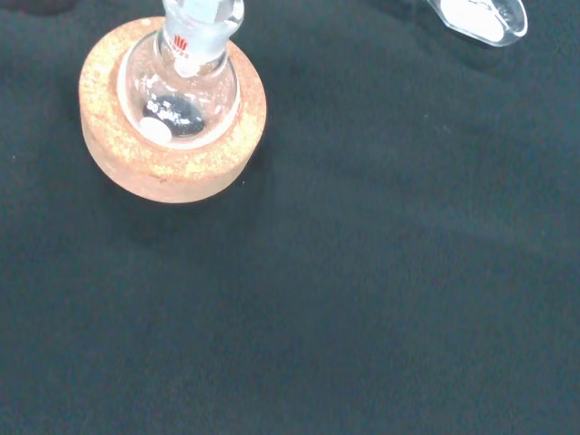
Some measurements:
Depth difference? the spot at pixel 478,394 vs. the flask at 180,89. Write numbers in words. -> Five centimetres.
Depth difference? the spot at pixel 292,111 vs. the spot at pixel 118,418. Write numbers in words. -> Seven centimetres.
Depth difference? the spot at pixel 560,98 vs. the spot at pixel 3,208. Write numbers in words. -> Twelve centimetres.
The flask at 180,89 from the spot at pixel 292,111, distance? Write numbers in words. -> Eight centimetres.
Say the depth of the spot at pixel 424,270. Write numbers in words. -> Twenty-nine centimetres.
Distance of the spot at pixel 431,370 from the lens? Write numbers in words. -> Twenty-seven centimetres.
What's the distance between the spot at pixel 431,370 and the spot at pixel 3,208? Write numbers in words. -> Twenty-one centimetres.
